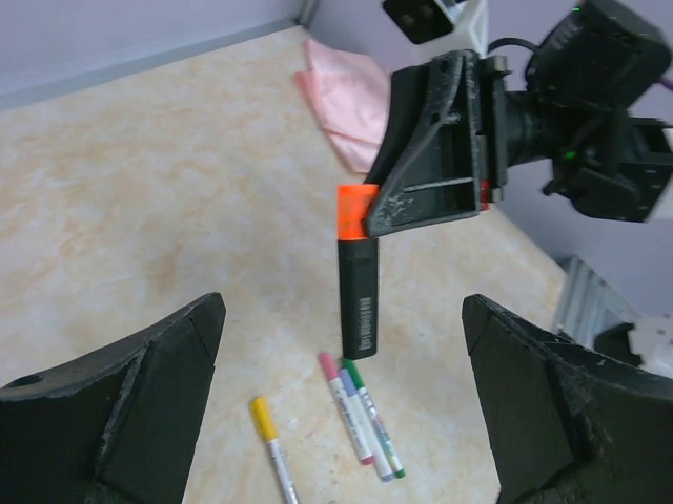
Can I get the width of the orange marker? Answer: 23 mm
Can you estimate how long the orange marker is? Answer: 103 mm
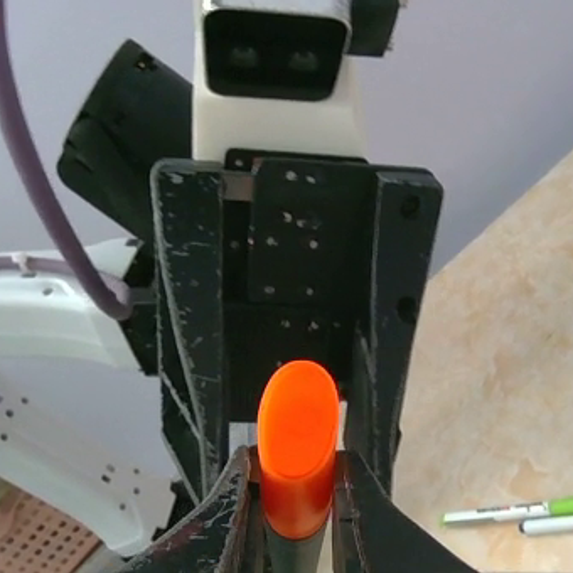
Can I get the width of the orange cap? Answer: 14 mm
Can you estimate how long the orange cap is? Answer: 35 mm
